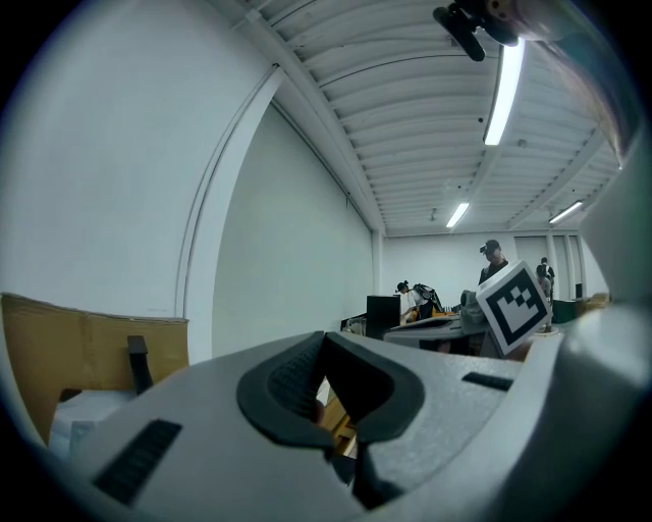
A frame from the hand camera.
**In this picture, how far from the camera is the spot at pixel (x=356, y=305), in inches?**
Roughly 101.3 in from the viewpoint.

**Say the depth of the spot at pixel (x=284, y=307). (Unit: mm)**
It's roughly 1082 mm from the lens.

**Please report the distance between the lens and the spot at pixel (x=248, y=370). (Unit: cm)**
Roughly 5.8 cm.

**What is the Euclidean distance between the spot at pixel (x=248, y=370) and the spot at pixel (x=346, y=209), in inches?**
approx 99.2 in

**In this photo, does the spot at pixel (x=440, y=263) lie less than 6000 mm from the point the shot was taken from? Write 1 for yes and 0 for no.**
1

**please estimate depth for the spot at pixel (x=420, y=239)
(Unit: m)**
Depth: 4.295 m.

